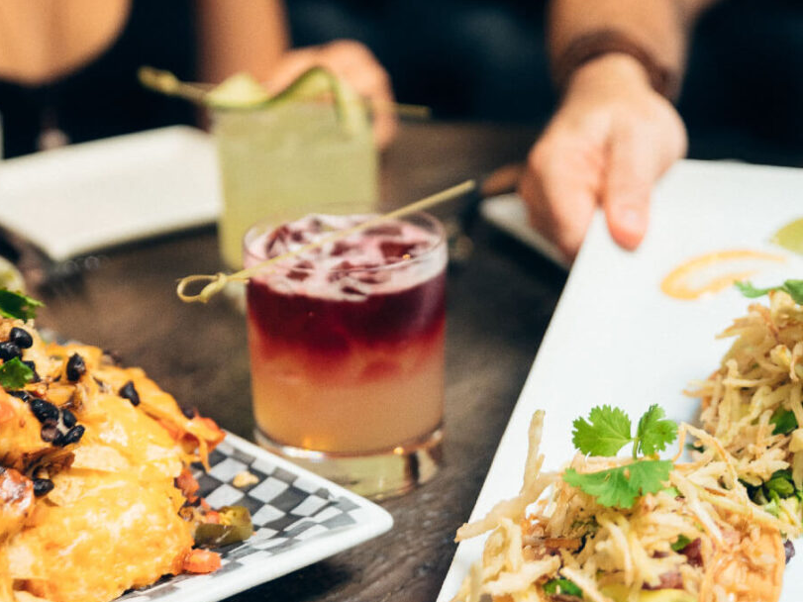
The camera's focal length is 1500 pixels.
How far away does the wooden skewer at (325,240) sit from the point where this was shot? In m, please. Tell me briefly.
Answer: Its depth is about 0.560 m.
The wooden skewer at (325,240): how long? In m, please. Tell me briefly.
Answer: 0.118 m.
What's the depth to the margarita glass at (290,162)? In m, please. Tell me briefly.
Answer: Maybe 0.756 m.
